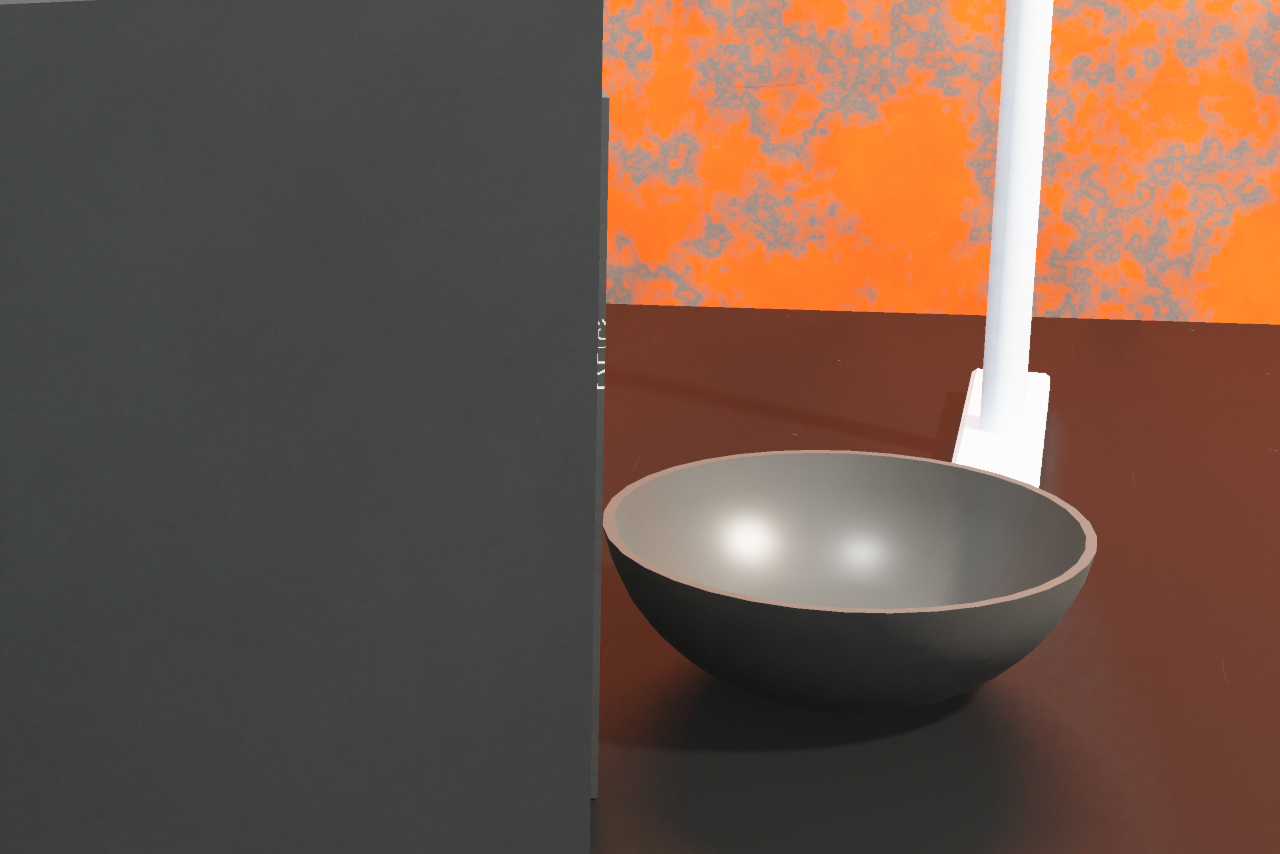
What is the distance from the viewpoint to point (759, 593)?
71.8 centimetres

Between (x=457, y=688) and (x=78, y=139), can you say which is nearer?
(x=78, y=139)

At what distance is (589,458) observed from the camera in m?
0.40

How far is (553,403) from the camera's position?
1.294 ft

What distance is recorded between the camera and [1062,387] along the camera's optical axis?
3.184 feet

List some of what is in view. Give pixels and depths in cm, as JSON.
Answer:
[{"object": "bowl", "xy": [847, 560], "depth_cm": 72.9}]

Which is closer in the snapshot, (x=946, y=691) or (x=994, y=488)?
(x=946, y=691)

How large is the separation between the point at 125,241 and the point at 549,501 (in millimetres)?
85

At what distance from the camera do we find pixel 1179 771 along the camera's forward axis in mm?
627

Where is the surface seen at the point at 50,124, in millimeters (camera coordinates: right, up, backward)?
(-82, 42, -341)

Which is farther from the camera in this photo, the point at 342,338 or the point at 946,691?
the point at 946,691

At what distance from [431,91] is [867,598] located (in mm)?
379

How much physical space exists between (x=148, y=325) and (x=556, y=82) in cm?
7.4

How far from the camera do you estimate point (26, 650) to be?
0.36 m

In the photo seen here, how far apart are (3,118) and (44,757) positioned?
3.78 inches

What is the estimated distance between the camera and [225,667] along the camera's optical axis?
37.7 cm

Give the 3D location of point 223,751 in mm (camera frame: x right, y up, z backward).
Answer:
(-65, -50, -381)

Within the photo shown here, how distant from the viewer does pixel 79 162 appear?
13.58 inches
